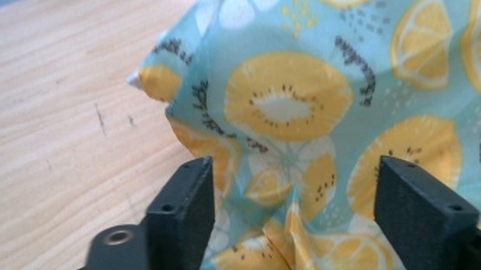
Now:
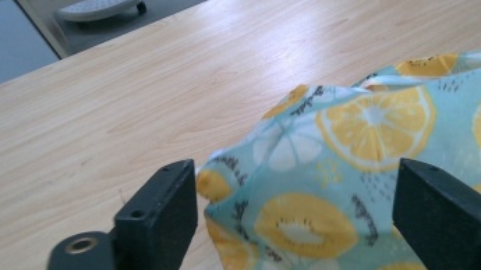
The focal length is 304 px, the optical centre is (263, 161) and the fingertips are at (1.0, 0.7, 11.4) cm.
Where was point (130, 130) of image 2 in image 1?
[111, 49]
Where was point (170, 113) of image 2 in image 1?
[155, 33]
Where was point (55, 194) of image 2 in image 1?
[26, 110]
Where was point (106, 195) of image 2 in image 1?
[81, 109]
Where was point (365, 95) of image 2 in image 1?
out of view
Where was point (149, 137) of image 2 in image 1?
[132, 54]
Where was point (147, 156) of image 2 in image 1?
[127, 72]
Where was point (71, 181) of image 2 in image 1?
[44, 98]
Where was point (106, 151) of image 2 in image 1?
[84, 69]
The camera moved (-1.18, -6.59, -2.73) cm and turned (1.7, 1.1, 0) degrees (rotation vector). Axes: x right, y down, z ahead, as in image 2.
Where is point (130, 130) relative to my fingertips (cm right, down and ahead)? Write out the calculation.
Match in image 1: (111, 49)
Lens distortion: small
Without the rotation = (111, 49) rotated by (-1.7, -1.1, 0) degrees = (105, 58)
Parallax in y = 58 - 130 = -72 px
Pixels from centre = 58 - 161 = -103 px
Depth = (focal length × move down - pixels from centre × move ahead) / parallax = (304 × (-6.59) - (-103) × (-2.73)) / (-72) = (-2003.36 - 281.19) / (-72) = -2284.55 / (-72) = 31.7 cm
Right of the camera = (x - centre x) × depth / focal length = (130 - 263) × 31.7 / 304 = -13.9 cm
Down from the camera = (y - centre y) × depth / focal length = (130 - 161) × 31.7 / 304 = -3.2 cm
Offset = (right, down, depth) - fingertips = (-13.9, -3.2, 31.7) - (1.0, 0.7, 11.4) = (-14.9, -3.9, 20.3) cm
If I closed now, would that point be between the fingertips? no
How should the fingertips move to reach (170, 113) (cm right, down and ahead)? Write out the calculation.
Match in image 1: (155, 33)
Lens distortion: small
Without the rotation = (155, 33) rotated by (-1.7, -1.1, 0) degrees = (150, 43)
Parallax in y = 43 - 113 = -70 px
Pixels from centre = 43 - 161 = -118 px
Depth = (focal length × move down - pixels from centre × move ahead) / parallax = (304 × (-6.59) - (-118) × (-2.73)) / (-70) = (-2003.36 - 322.14) / (-70) = -2325.5 / (-70) = 33.2 cm
Right of the camera = (x - centre x) × depth / focal length = (170 - 263) × 33.2 / 304 = -10.2 cm
Down from the camera = (y - centre y) × depth / focal length = (113 - 161) × 33.2 / 304 = -5.2 cm
Offset = (right, down, depth) - fingertips = (-10.2, -5.2, 33.2) - (1.0, 0.7, 11.4) = (-11.2, -5.9, 21.8) cm
If I closed now, would that point be between the fingertips? no
